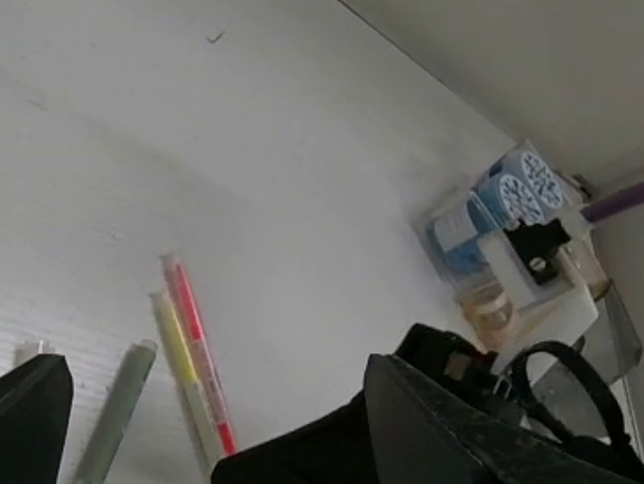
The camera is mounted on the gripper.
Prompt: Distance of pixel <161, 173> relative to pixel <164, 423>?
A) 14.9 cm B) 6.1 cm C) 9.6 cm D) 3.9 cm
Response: A

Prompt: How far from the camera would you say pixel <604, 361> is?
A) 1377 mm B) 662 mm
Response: B

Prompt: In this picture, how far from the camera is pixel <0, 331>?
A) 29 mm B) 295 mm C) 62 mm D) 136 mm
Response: B

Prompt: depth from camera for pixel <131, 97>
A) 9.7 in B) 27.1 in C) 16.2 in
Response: C

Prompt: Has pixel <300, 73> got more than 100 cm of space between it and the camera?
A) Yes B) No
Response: B

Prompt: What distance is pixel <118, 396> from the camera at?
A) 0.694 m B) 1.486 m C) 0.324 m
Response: C

